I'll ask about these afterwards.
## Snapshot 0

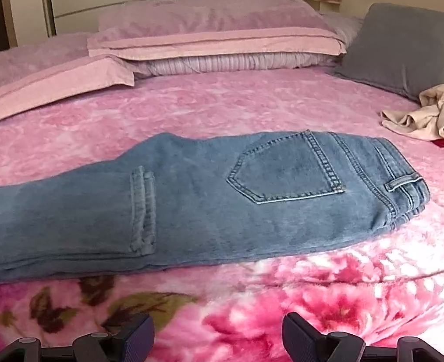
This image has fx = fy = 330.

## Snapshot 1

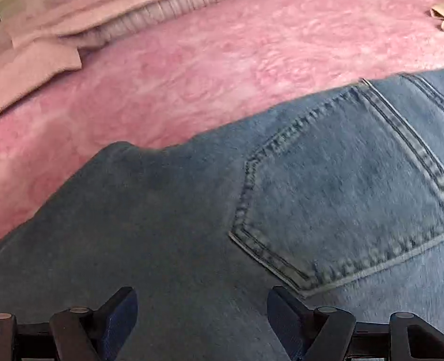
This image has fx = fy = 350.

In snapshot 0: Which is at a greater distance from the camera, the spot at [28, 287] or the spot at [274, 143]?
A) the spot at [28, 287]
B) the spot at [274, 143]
B
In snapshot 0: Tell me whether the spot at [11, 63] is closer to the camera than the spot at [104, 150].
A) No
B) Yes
A
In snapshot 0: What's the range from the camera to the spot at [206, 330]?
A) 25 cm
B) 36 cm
A
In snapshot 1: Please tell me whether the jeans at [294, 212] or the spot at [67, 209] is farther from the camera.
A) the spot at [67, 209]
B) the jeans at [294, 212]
A
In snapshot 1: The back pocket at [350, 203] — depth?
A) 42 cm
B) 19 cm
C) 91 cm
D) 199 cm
B
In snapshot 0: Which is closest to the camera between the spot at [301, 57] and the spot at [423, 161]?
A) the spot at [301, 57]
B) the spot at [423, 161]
B
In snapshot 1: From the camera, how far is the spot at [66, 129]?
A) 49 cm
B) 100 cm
A
